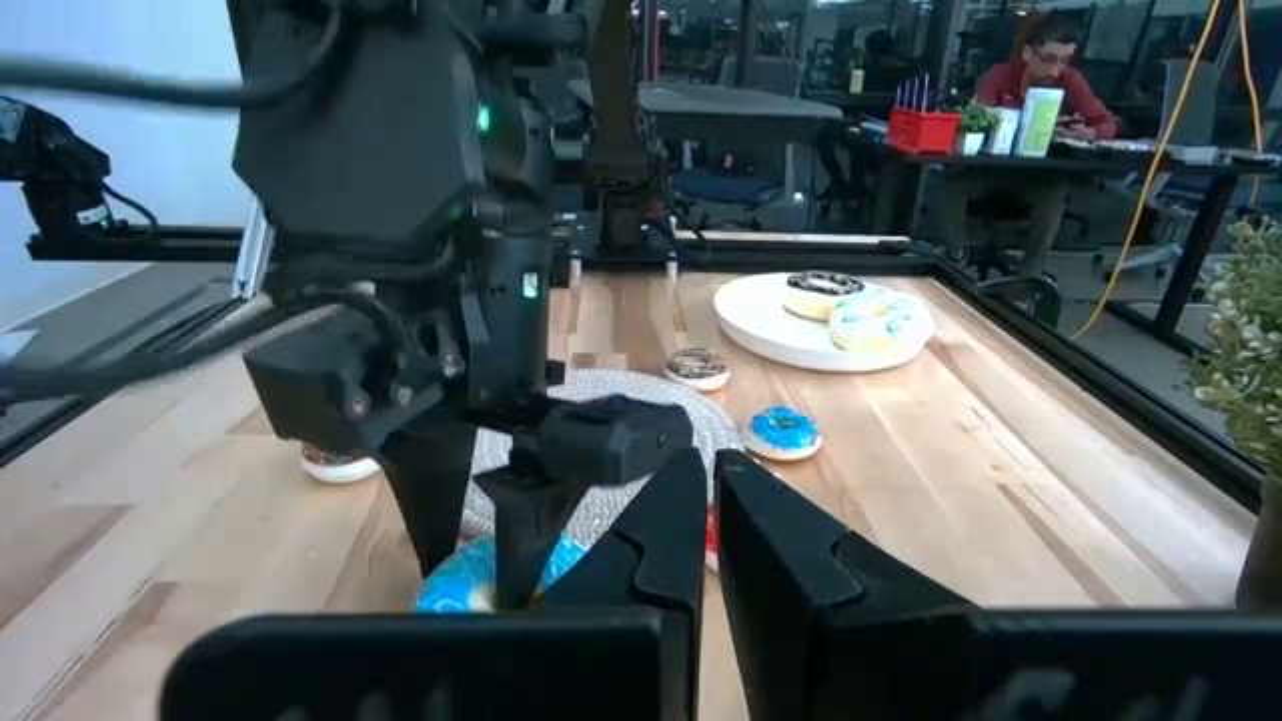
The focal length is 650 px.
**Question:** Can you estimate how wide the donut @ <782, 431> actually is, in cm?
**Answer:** Approx. 4.6 cm.

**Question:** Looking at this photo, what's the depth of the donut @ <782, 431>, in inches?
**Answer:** Approx. 16.2 in.

